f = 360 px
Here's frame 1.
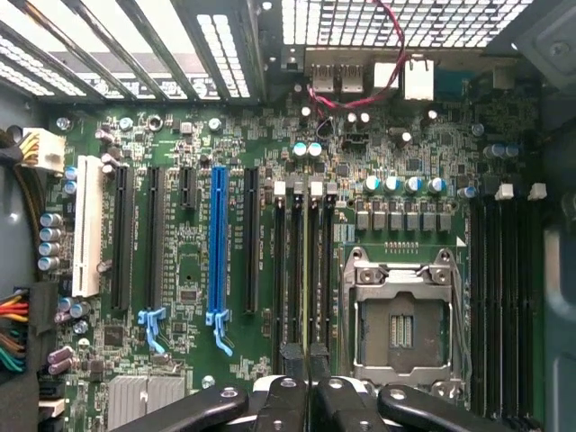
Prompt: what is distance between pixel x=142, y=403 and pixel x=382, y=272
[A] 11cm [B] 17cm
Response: B

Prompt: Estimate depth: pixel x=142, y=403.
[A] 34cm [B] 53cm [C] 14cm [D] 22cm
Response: D

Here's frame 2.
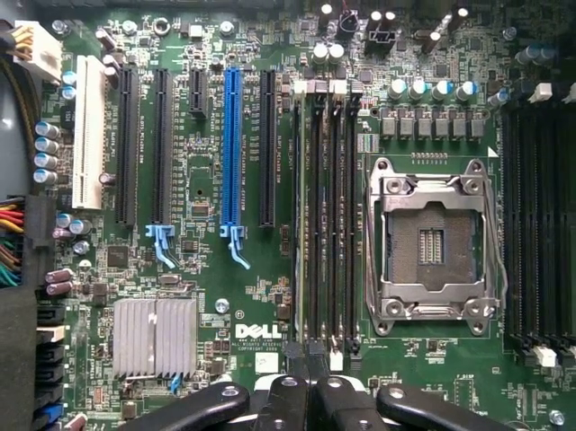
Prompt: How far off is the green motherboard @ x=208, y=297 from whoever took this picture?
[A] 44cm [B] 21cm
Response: B

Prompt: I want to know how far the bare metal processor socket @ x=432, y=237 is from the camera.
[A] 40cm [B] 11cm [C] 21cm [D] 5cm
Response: C

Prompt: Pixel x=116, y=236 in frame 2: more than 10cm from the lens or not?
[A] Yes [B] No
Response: A

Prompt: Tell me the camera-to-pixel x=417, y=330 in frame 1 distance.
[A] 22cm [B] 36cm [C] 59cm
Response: A

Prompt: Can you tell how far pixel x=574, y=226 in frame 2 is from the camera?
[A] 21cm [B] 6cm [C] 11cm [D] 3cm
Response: A

